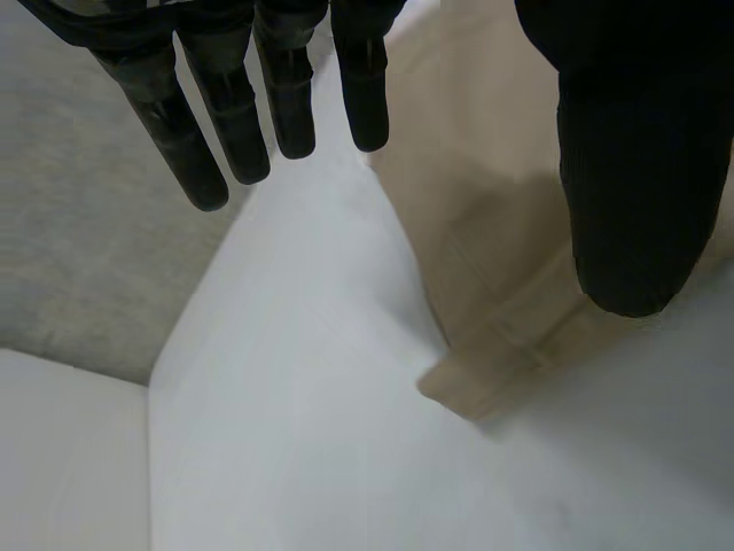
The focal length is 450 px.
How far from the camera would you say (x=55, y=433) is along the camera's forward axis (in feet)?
1.57

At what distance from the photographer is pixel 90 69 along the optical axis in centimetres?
51.3

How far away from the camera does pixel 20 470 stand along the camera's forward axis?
41.7 centimetres

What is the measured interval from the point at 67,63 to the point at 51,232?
0.652 feet

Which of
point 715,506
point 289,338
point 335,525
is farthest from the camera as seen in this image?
point 289,338

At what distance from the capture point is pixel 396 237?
0.30 m

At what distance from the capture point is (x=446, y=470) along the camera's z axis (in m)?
0.19

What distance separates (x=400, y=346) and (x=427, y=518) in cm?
8.7

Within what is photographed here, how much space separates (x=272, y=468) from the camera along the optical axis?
0.959 ft

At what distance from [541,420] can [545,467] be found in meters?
0.02

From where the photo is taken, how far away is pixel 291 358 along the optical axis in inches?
13.12

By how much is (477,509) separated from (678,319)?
9.9cm

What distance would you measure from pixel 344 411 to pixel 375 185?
6.92 inches

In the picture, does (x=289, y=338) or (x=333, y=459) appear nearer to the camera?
(x=333, y=459)

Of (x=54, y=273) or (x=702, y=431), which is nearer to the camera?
(x=702, y=431)

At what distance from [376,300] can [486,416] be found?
0.377 ft

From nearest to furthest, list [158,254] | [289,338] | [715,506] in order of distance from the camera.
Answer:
[715,506]
[289,338]
[158,254]

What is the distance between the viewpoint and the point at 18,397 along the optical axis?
501 mm

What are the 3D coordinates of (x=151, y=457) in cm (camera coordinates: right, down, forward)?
(-24.5, 20.2, 50.6)

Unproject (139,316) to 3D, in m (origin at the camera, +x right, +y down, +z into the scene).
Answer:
(-0.323, 0.052, 0.633)

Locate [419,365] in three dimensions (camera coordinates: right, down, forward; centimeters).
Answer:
(2.6, 4.4, 22.8)

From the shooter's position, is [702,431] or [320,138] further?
[320,138]

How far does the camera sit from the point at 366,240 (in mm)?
325
